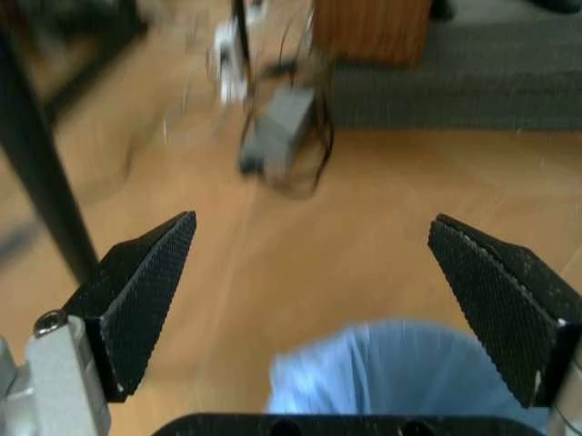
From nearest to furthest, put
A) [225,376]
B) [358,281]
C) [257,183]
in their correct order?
1. [225,376]
2. [358,281]
3. [257,183]

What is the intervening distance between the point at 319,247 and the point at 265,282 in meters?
0.13

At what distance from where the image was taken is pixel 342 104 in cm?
85.0

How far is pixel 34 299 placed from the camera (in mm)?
659

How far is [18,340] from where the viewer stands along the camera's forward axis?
0.61 m

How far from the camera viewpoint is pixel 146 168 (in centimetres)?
88.5

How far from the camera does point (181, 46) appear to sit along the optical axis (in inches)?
55.34

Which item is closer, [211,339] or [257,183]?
[211,339]

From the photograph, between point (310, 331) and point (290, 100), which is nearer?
point (310, 331)

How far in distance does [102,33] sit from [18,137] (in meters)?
1.68

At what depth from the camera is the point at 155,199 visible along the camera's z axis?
798 mm

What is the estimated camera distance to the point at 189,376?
1.701ft

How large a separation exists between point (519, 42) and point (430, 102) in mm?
227

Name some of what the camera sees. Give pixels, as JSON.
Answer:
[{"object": "blue bag", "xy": [409, 372]}]

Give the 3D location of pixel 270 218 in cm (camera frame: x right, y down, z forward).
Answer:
(-4.7, -0.2, 70.1)

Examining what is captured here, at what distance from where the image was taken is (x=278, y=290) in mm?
593

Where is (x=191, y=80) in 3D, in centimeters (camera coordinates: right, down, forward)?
(-39.5, -41.7, 117.8)

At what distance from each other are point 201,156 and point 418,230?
0.61 m
